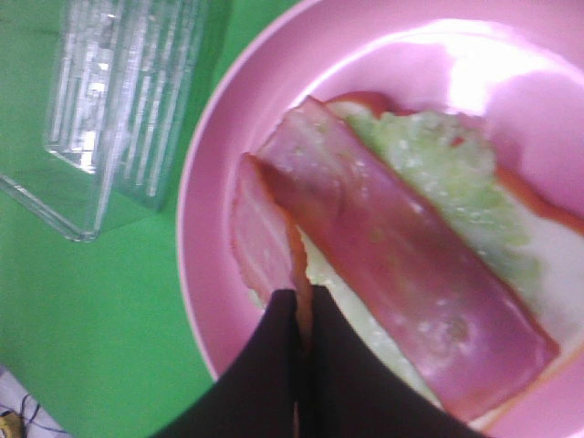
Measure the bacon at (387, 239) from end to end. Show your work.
Real size ~ 12.5 cm
Edge pixels: (285, 115), (515, 394)
Size in pixels = sqrt((515 - 285)**2 + (394 - 115)**2) = 362 px
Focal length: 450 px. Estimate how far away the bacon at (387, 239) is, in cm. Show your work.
Distance from the camera = focal length * real size / size in pixels = 450 * 12.5 / 362 = 15.5 cm
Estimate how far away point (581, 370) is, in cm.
16.2
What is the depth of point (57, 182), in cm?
28.5
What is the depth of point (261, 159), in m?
0.190
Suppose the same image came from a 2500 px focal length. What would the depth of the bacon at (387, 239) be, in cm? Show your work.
Distance from the camera = focal length * real size / size in pixels = 2500 * 12.5 / 362 = 86.3 cm
